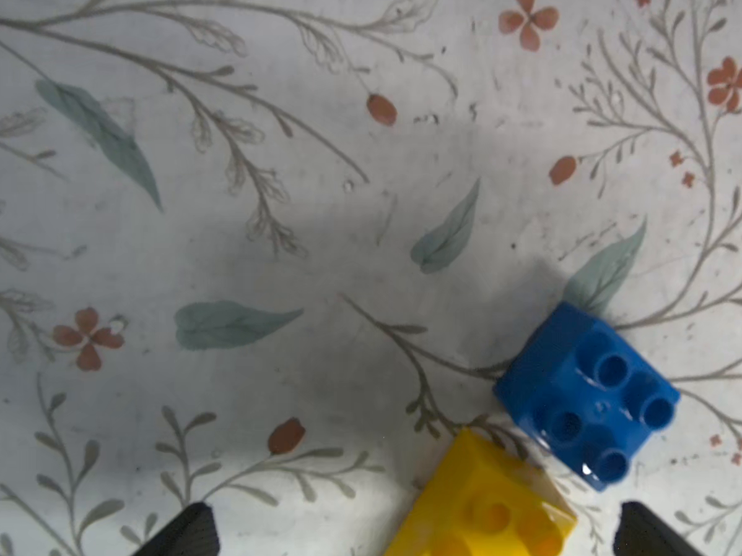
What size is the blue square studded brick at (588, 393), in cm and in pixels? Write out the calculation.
True size: about 3.0 cm
Edge pixels: (544, 446), (629, 345)
Size in the image = sqrt((629 - 544)^2 + (446 - 345)^2) = 132 px
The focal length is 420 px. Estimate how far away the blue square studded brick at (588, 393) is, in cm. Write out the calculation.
Distance from the camera = focal length * true size / size in the image = 420 * 3.0 / 132 = 9.5 cm
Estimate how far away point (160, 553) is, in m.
0.077
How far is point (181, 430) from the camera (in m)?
0.110
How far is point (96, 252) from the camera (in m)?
0.100
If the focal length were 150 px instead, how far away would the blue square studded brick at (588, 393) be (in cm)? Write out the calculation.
Distance from the camera = focal length * true size / size in the image = 150 * 3.0 / 132 = 3.4 cm
